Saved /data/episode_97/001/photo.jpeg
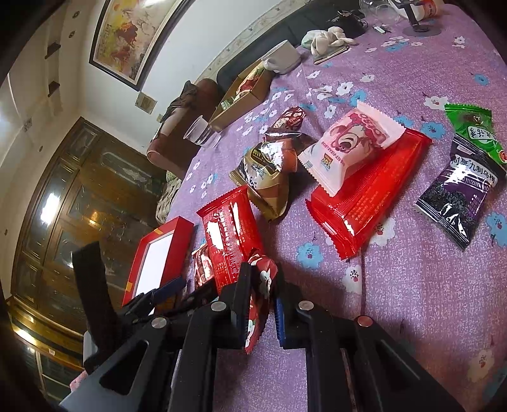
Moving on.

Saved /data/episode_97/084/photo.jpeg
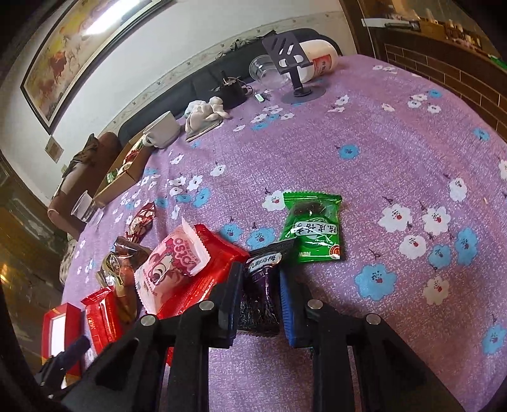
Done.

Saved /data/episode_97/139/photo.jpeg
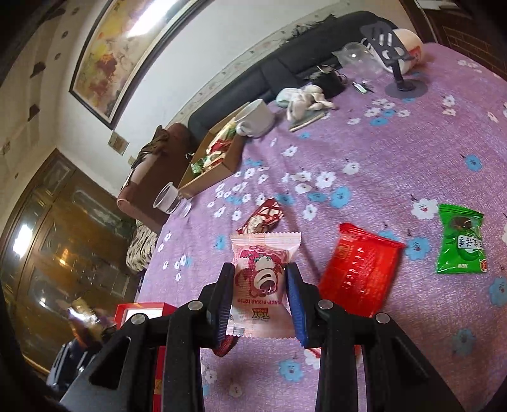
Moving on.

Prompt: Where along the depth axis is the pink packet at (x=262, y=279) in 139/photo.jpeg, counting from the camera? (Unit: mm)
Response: 109 mm

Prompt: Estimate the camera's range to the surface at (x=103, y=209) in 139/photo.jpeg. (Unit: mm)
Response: 2484 mm

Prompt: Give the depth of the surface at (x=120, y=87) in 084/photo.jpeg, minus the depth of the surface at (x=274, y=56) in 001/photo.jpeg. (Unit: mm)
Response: 753 mm

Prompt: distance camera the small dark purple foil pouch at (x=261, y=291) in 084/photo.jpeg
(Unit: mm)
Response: 103 mm

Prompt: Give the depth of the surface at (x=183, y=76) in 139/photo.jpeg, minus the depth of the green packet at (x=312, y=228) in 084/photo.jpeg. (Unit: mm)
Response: 1154 mm

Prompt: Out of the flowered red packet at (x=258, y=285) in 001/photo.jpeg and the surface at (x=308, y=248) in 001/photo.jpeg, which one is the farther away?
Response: The surface at (x=308, y=248) in 001/photo.jpeg

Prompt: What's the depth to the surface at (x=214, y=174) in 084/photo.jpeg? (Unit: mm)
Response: 228 mm

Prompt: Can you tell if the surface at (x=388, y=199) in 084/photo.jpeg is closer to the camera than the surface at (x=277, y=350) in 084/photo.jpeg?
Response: No

